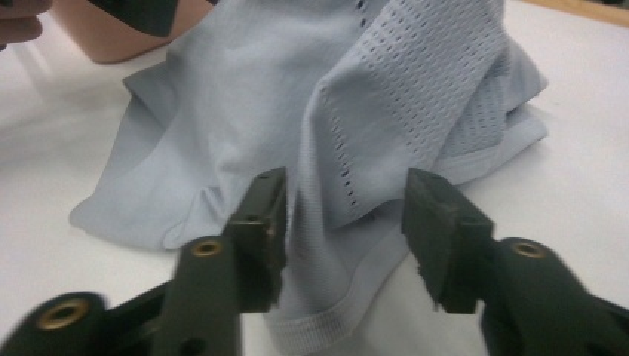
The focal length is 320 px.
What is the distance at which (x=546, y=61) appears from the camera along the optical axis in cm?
25.9

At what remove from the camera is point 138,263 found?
0.537 feet

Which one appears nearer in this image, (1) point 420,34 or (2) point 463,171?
(1) point 420,34

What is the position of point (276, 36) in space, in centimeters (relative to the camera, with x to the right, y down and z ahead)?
(-1.6, -5.9, 13.5)

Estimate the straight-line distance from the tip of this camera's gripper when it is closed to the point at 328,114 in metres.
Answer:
0.029

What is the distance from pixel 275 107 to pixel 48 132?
0.678 feet

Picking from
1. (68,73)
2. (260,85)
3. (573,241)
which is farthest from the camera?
(68,73)

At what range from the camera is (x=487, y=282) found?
0.221 feet

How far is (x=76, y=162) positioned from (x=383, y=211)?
20.3 cm

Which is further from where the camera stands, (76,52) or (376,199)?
(76,52)

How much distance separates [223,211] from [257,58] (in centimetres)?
7.0

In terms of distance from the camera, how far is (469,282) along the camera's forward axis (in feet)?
0.239

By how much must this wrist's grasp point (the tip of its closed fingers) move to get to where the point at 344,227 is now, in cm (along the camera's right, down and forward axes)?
(0.6, 1.7, 4.2)

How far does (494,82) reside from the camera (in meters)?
0.138

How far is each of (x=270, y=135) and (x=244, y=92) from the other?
2.9cm

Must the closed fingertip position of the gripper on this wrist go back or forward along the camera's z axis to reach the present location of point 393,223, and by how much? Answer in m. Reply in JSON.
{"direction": "forward", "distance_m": 0.052}

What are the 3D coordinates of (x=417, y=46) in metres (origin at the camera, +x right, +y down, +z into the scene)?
(0.036, -0.046, 0.113)

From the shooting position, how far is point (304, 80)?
0.133m

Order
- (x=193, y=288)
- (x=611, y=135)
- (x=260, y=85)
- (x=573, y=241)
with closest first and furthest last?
(x=193, y=288)
(x=260, y=85)
(x=573, y=241)
(x=611, y=135)

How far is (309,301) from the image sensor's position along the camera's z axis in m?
0.105

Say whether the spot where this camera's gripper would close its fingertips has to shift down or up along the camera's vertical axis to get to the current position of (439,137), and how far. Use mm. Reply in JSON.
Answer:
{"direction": "up", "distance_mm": 21}

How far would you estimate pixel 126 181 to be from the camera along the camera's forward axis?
0.183 m

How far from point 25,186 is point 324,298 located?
0.213 m

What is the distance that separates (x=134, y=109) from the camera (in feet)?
0.693

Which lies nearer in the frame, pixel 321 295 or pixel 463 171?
pixel 321 295

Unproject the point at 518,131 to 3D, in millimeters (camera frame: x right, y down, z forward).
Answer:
(120, -27, 188)

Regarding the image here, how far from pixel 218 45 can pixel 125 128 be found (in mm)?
104
